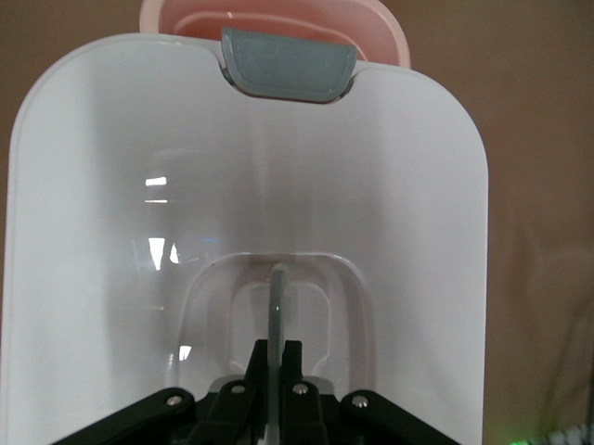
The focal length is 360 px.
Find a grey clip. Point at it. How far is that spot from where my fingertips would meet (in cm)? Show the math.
Where the fingertips would meet: pixel (277, 362), depth ≈ 16.4 cm
Grey clip: pixel (269, 65), depth ≈ 17.1 cm
Forward = object depth − fingertip depth = 17.1 − 16.4 = 0.7 cm
Right of the fingertips ≈ -0.4 cm
Down from the fingertips ≈ -13.9 cm
Distance = √(forward² + right² + down²) = √(0.7² + (-0.4)² + (-13.9)²) = 13.9 cm
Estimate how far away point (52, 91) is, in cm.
15.2
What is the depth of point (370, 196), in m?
0.200
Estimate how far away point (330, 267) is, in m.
0.206
